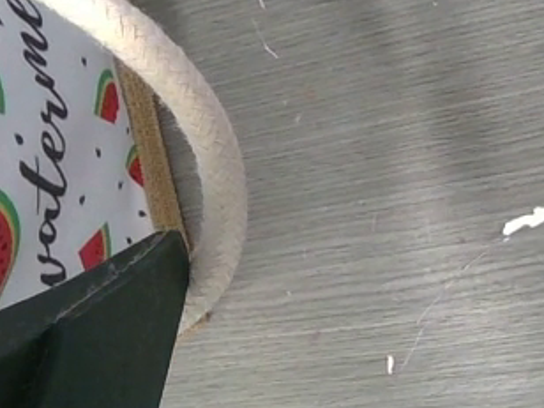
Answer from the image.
estimated depth of point (493,96): 27 centimeters
range point (375,68) to point (385,161): 4 centimeters
distance between point (539,288) and point (460,249): 4 centimeters
point (385,161) range from camera: 29 centimeters
distance camera to point (375,68): 28 centimeters
camera-to-point (460,249) distance: 28 centimeters
viewer distance to point (405,55): 27 centimeters
